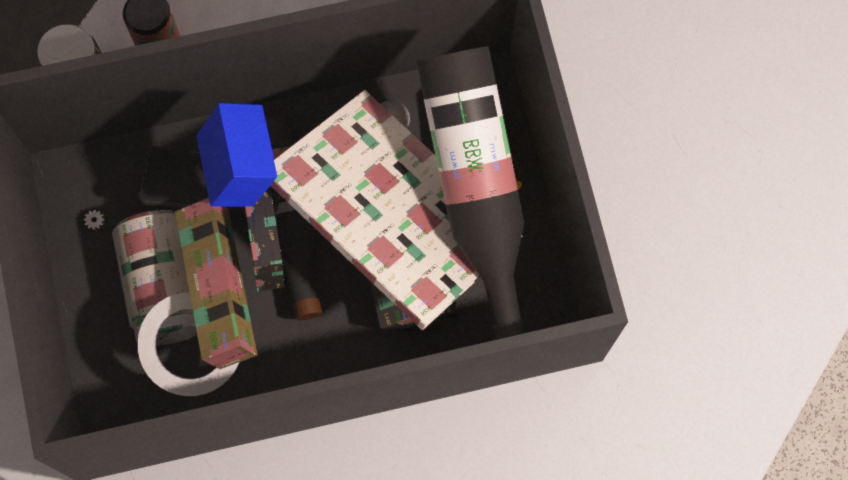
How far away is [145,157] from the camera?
6.110ft

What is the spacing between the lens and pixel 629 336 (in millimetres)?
1817

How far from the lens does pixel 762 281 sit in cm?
183.4

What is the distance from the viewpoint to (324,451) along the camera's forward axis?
5.843 feet

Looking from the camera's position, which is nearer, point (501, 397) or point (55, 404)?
point (55, 404)

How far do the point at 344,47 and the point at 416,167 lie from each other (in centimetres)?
16.7

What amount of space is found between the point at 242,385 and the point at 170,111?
1.069 ft

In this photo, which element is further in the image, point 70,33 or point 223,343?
point 70,33

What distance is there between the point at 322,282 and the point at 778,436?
1.778ft

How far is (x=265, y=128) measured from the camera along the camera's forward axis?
1.65 meters

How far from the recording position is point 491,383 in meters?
1.77

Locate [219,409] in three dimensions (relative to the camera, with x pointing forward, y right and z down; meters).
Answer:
(1.571, -0.201, 0.167)

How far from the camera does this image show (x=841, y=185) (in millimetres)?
1864

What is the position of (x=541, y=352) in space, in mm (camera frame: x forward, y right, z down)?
(1652, 121, 116)

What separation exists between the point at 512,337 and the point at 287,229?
324mm

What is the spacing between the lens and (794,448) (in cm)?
266.3

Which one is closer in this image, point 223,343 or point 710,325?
point 223,343

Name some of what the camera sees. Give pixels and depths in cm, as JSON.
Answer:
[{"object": "gear", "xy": [96, 224], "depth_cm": 182.5}, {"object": "bottle", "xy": [476, 173], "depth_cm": 161.8}]
